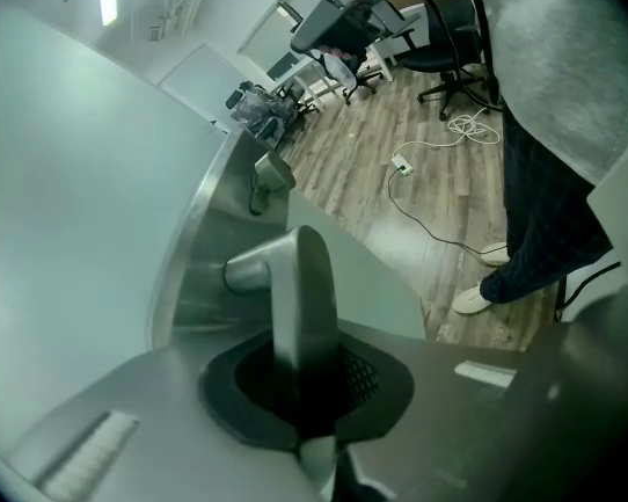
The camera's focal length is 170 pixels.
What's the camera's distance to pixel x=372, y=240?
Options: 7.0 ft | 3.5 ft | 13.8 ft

3.5 ft

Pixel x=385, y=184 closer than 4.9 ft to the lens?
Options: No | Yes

Yes

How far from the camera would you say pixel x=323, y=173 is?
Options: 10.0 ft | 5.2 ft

5.2 ft

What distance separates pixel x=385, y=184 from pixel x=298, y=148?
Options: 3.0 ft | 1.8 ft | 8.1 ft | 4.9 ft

4.9 ft

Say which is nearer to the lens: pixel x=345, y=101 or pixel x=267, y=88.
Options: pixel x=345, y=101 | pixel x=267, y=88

pixel x=345, y=101

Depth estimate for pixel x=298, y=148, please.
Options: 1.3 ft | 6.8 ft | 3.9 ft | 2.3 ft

6.8 ft

